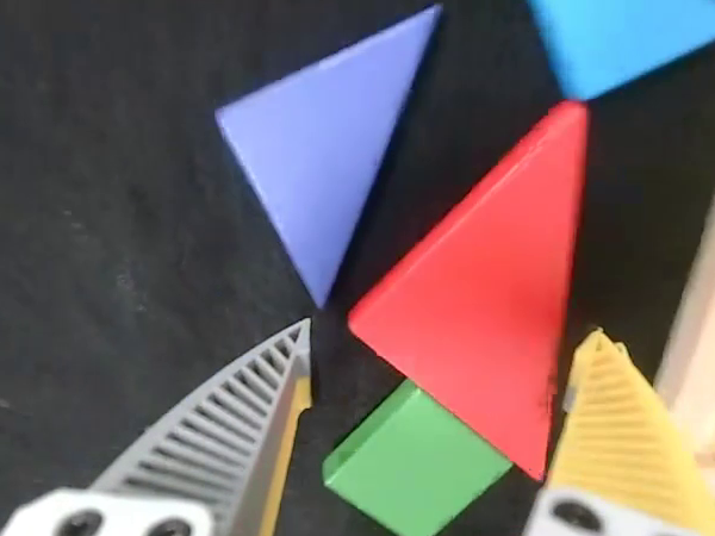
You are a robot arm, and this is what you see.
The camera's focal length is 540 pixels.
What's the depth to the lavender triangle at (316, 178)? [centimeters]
around 11.2cm

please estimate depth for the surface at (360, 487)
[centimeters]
around 14.0cm

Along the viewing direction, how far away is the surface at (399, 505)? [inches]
around 5.6in

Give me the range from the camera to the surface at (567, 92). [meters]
around 0.109m

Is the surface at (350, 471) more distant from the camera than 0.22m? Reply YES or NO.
NO

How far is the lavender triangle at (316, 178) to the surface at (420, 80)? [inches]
around 1.1in

